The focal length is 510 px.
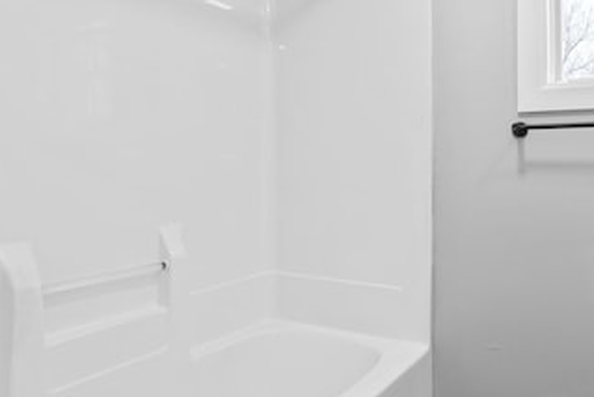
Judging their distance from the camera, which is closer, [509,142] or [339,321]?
[509,142]

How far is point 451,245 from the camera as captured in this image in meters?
1.96

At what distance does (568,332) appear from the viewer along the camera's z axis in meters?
1.72

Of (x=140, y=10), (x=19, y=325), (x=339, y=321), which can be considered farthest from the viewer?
(x=339, y=321)

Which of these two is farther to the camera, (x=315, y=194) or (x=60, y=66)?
(x=315, y=194)

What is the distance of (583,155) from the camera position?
1.64 metres

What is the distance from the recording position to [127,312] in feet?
6.20

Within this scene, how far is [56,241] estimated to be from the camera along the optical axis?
1.70 meters

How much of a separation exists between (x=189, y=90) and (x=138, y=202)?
476 mm

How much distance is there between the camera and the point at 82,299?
5.78 ft

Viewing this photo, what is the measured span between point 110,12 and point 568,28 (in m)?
1.63

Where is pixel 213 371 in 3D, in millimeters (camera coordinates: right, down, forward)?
(-297, 653, 2115)

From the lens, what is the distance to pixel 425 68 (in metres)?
1.97

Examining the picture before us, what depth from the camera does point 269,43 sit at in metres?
2.41

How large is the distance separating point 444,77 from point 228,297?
49.7 inches

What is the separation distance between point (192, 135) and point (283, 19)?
0.72 metres

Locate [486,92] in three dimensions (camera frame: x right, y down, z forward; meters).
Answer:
(0.73, -0.40, 1.84)

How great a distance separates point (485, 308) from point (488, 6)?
1150 mm

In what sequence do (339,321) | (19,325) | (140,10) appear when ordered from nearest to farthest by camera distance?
(19,325) < (140,10) < (339,321)

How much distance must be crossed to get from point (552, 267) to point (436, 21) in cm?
104

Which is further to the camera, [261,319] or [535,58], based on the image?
[261,319]

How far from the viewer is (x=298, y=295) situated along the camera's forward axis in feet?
7.85

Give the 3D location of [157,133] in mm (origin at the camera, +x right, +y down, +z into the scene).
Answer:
(-488, -246, 1970)
